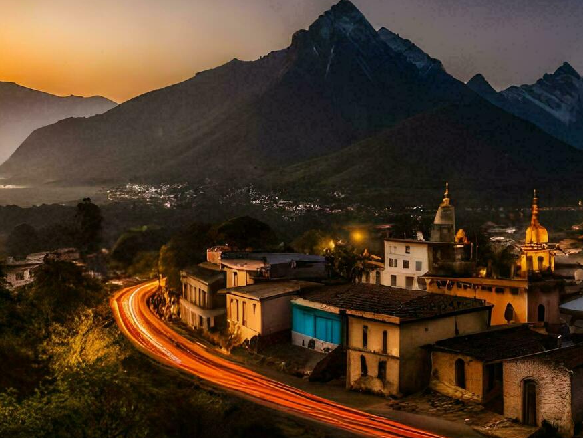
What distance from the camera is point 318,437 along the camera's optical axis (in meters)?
29.8

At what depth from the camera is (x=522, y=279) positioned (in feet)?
146

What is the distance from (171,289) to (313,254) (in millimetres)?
16457

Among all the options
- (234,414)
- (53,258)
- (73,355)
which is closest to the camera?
(73,355)

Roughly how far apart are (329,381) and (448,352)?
9.32 meters

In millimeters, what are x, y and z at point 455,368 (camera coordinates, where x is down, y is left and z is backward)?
(8490, -9301, -34494)

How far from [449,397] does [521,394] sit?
17.1ft

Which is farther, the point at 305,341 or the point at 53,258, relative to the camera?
the point at 53,258

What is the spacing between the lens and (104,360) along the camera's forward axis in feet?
79.8

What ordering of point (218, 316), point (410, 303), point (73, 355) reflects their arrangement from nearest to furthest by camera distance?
1. point (73, 355)
2. point (410, 303)
3. point (218, 316)

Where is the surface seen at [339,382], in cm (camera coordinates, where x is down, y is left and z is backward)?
(1072, -317, -4052)

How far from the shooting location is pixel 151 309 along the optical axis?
2639 inches

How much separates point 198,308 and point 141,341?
298 inches

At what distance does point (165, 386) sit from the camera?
37.0 metres

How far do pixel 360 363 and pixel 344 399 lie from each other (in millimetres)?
2682

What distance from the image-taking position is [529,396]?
97.0ft

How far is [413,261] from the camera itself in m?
59.4

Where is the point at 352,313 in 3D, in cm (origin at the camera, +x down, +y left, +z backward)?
(588, -380, -3858)

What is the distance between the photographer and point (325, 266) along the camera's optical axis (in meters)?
59.8

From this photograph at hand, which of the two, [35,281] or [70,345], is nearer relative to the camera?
[70,345]

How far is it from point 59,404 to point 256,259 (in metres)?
43.8

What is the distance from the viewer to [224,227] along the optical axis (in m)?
80.4

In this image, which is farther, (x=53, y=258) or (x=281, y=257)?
(x=53, y=258)
